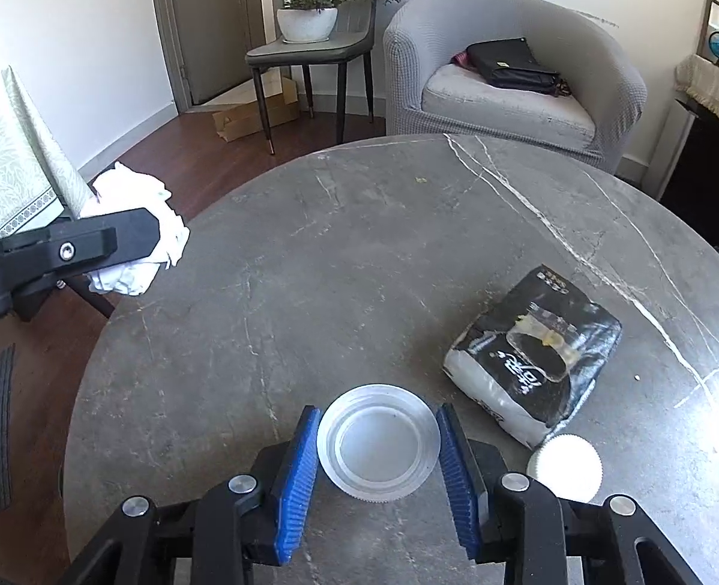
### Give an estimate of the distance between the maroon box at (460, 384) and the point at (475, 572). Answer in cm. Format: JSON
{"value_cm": null}

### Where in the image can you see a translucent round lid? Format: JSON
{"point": [379, 441]}

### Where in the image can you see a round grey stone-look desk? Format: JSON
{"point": [379, 273]}

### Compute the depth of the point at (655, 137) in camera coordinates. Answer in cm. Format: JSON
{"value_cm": 107.5}

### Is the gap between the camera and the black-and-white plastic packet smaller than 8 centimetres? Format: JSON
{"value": false}

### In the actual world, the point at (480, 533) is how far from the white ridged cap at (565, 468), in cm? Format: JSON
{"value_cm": 7.6}

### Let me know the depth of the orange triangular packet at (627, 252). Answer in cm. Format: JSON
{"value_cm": null}

